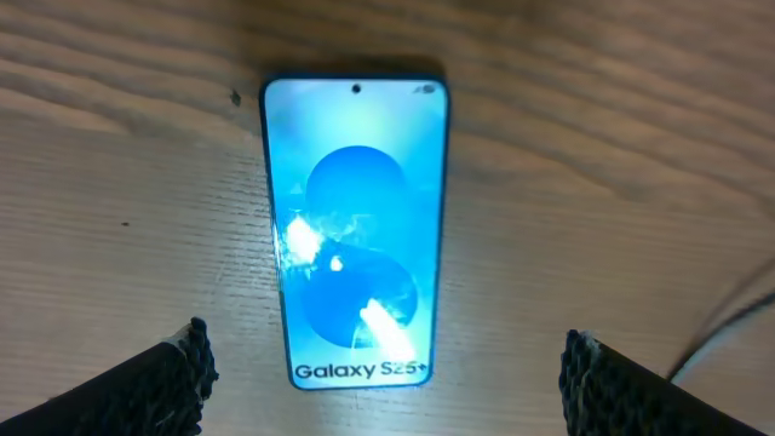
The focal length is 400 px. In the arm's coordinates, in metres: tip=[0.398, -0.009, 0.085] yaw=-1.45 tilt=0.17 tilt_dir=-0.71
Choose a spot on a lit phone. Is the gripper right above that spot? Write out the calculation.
Lit phone: pixel (355, 230)
Spot straight below the gripper: (365, 232)
Offset right in the picture ≈ -0.004 m
Offset up in the picture ≈ 0.001 m
Picture right, in the arm's axes = (cos(yaw), sin(yaw)) = (cos(-1.45), sin(-1.45)) = (0.121, -0.993)
Picture up, in the arm's axes = (-sin(yaw), cos(yaw)) = (0.993, 0.121)
Move = offset right × picture right + offset up × picture up = -0.004 × (0.121, -0.993) + 0.001 × (0.993, 0.121) = (0.001, 0.004) m
Goal = tip + move = (0.398, -0.009) + (0.001, 0.004) = (0.399, -0.005) m
Length of the move = √(0.001² + 0.004²) = 0.004 m
Lined up (within 0.02 m)? 0.004 < 0.02, so yes
